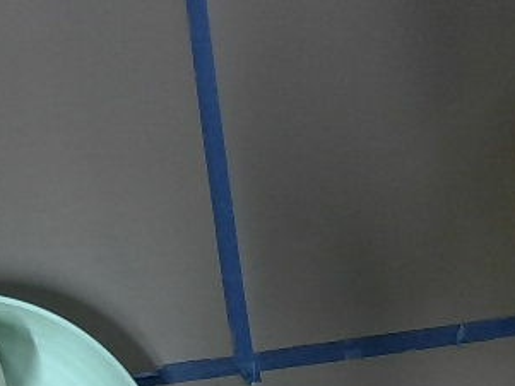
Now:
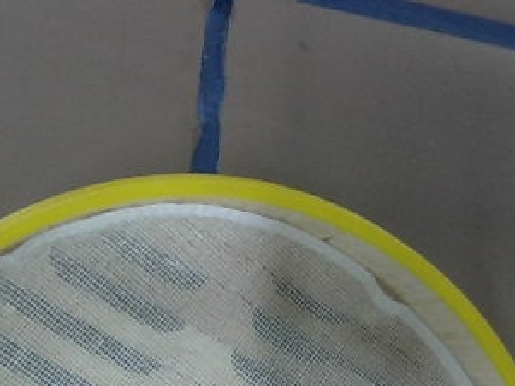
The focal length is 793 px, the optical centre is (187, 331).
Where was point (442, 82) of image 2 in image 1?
out of view
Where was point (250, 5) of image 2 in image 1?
out of view
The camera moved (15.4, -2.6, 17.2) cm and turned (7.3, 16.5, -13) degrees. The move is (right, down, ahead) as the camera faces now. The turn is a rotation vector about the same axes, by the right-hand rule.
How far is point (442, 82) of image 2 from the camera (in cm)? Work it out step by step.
In image 1: out of view, so can't triangulate
Depth by eye: about 30.3 cm
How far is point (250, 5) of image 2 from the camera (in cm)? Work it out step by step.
In image 1: out of view, so can't triangulate
Depth by eye: about 28.5 cm
